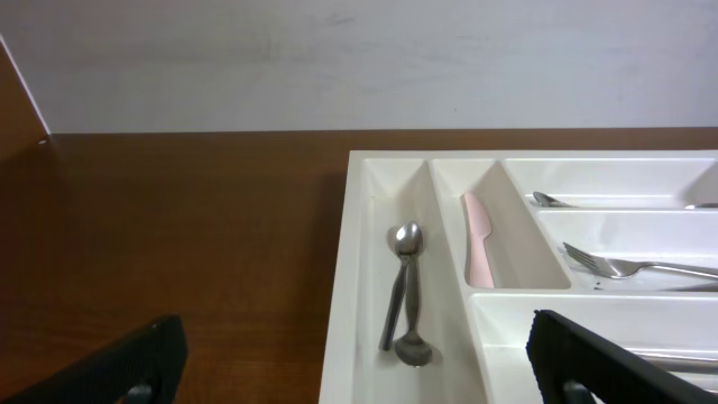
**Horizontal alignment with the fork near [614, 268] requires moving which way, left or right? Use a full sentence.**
To grasp the fork near [614, 268], the jaws have to slide right.

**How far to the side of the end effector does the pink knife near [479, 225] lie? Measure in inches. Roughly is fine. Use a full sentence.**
I need to move sideways to line up with the pink knife near [479, 225], and the move is 5 inches right.

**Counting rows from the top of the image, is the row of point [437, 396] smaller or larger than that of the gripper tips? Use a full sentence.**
The row number is larger for point [437, 396].

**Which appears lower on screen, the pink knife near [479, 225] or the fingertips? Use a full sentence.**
The fingertips are lower in the frame.

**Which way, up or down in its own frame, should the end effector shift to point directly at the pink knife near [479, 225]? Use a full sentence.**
In the gripper's own frame, the vertical direction toward the pink knife near [479, 225] is down.

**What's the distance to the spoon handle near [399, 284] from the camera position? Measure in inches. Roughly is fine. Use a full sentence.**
The spoon handle near [399, 284] sits 13 inches from the camera.

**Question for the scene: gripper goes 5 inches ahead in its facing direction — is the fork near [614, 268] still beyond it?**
Yes

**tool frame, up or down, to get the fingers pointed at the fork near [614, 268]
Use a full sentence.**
In the gripper's frame, pointing straight at the fork near [614, 268] requires the gripper to move down.

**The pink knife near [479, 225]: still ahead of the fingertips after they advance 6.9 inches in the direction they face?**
Yes

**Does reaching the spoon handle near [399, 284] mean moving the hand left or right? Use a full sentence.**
Relative to the end effector, the spoon handle near [399, 284] falls on the right.

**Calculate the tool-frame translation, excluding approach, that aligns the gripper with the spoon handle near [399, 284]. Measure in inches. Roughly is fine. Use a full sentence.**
To center the spoon handle near [399, 284] on the tool axis, the gripper moves 1 inch right and 5 inches down.

